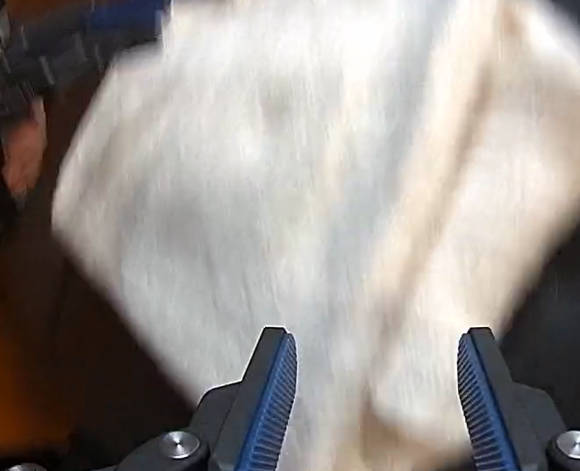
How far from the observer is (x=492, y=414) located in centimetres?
8.5

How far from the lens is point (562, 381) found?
16.2cm

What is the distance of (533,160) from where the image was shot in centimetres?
17.7

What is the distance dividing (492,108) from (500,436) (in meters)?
0.144

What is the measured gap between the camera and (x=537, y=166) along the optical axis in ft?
0.576

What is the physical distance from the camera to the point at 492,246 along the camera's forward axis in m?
0.179

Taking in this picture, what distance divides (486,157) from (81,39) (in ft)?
0.774

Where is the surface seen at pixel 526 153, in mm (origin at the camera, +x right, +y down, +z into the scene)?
(84, -29, 179)

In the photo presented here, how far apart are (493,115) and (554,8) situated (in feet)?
0.237

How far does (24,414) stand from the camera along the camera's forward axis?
46.70 inches

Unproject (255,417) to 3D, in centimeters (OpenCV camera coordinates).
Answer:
(-0.6, 3.1, 8.8)

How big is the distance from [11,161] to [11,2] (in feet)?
3.637

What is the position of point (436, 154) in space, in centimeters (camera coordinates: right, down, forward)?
(5.3, -2.9, 18.9)

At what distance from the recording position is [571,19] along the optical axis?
198 mm

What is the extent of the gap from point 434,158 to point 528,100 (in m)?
0.042

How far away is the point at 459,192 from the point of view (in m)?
0.191

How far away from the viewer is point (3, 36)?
0.936ft
